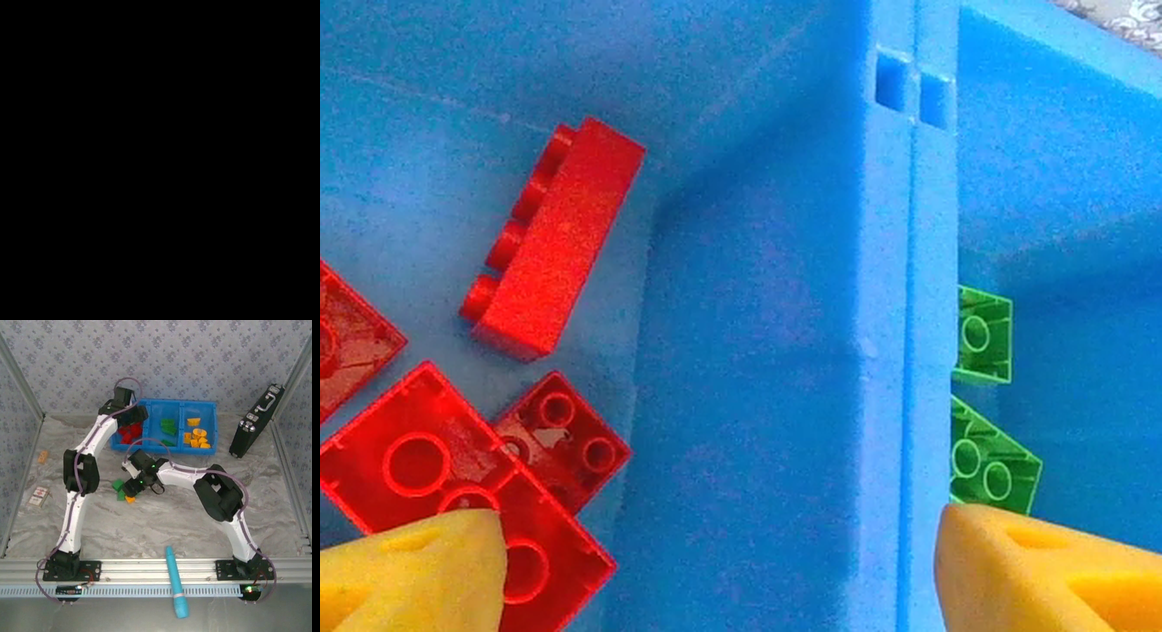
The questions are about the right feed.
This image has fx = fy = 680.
In the plane normal to the approach direction, the tool must move to align with the blue bin seen at (908, 307) by 34 mm right and 16 mm up.
The estimated depth of the blue bin seen at (908, 307) from the camera is 121 mm.
